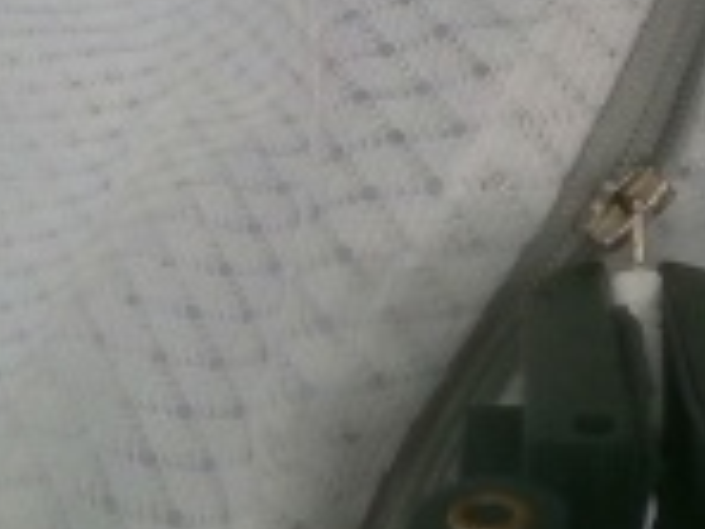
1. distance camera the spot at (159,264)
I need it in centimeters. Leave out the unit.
14.0
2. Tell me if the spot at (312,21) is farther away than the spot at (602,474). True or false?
True.
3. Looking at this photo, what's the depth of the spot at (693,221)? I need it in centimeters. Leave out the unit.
12.5
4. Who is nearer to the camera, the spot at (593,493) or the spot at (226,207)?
spot at (593,493)
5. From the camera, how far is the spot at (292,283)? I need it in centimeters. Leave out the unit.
12.1
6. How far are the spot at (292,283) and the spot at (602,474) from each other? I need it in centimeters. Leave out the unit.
5.3
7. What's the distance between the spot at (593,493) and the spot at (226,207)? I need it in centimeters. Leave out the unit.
7.4
